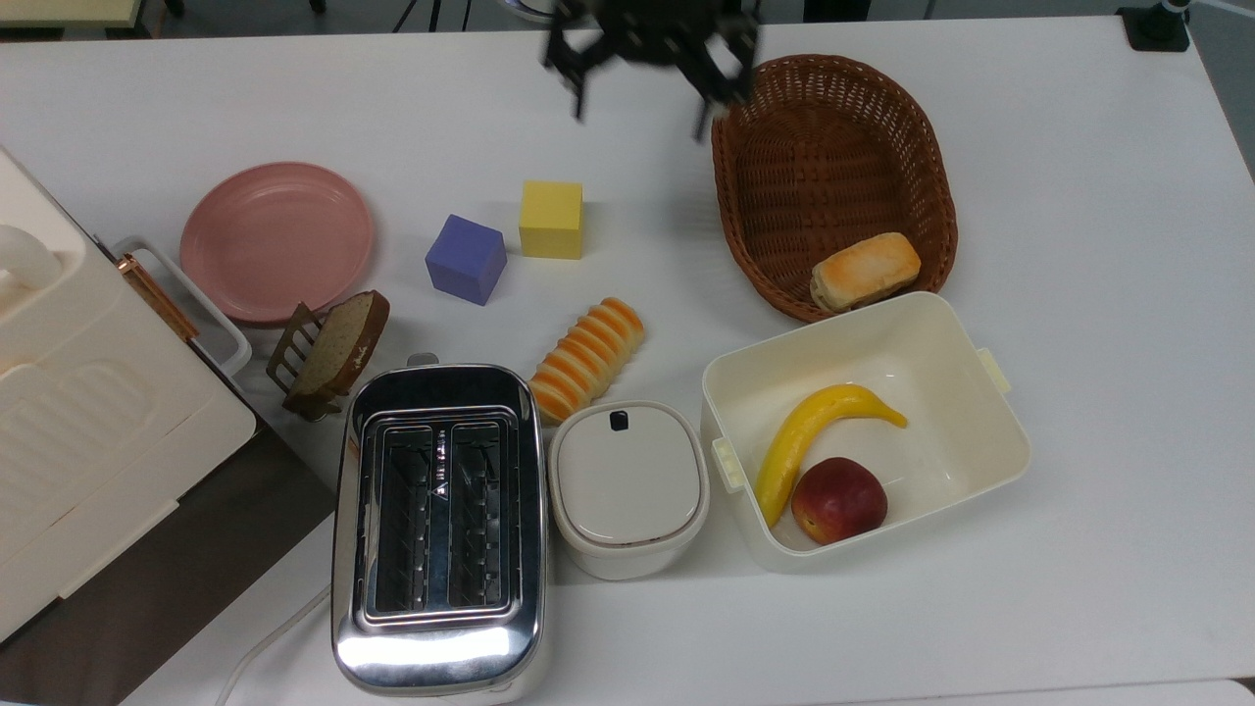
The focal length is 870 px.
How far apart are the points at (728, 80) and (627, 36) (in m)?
0.085
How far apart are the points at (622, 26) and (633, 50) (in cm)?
2.0
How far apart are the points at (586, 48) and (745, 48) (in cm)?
11.7
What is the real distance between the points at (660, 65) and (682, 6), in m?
0.067
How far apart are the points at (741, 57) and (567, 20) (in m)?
0.120
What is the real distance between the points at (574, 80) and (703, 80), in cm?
9.6
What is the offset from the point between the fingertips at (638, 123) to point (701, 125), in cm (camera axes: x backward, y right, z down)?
2.0, 4.6, 0.7
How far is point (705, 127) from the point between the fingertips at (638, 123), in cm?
5.2
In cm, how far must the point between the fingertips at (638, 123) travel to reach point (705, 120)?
5.5
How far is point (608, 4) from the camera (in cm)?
57.5
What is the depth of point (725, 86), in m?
0.622
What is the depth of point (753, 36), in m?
0.579
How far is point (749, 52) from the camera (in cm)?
58.8
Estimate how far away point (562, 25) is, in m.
0.591
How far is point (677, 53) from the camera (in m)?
0.588
